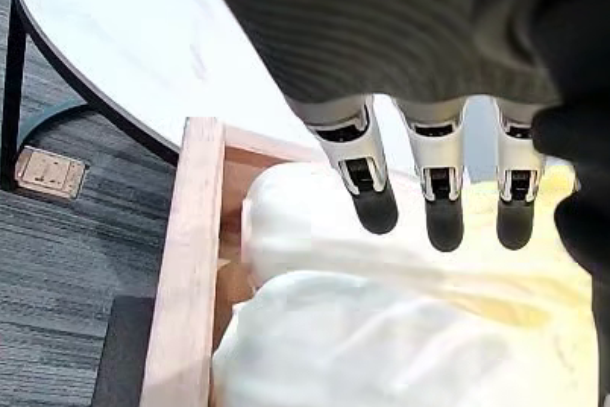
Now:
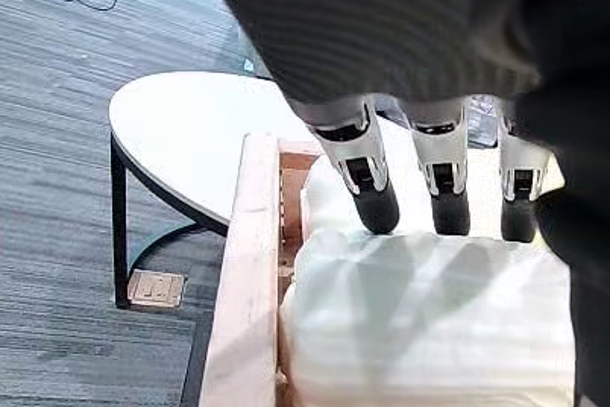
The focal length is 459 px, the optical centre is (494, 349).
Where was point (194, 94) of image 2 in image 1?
out of view
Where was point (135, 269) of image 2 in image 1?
[27, 145]
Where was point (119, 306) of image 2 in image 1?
[3, 187]
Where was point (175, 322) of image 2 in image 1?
[70, 217]
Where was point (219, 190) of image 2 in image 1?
[139, 84]
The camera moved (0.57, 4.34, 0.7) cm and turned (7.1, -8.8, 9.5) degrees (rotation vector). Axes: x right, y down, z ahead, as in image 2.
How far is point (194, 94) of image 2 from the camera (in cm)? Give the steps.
In image 1: out of view, so can't triangulate
Depth ≈ 79.6 cm
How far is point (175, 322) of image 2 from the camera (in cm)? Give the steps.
In image 1: (70, 217)
Lens distortion: small
With the camera's turn undone = (70, 217) rotated by (-7.1, 8.8, -9.5) degrees = (182, 344)
Shift in y = 344 − 322 = 22 px
Pixels from centre = 344 − 349 = -5 px
Depth = (focal length × move down − pixels from centre × move ahead) ÷ shift = (459 × 4.34 − (-5) × 0.7) ÷ 22 = (1992.06 − (-3.5)) ÷ 22 = 1995.56 ÷ 22 = 90.7 cm
